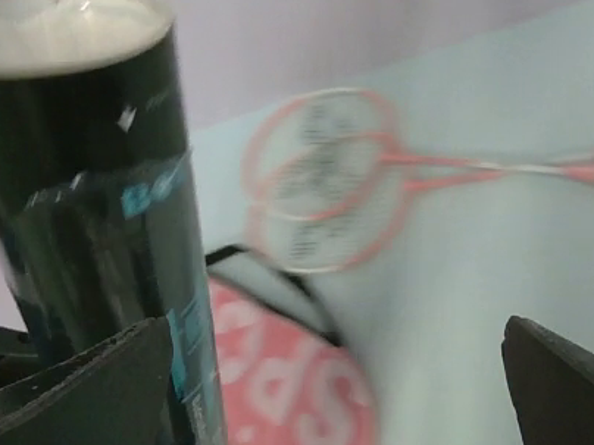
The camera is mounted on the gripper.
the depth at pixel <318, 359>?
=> Around 60.8cm
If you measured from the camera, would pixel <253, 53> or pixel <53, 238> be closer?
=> Pixel <53, 238>
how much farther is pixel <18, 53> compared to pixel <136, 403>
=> Around 2.5cm
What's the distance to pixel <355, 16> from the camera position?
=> Around 72.5cm
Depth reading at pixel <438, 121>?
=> Around 68.3cm
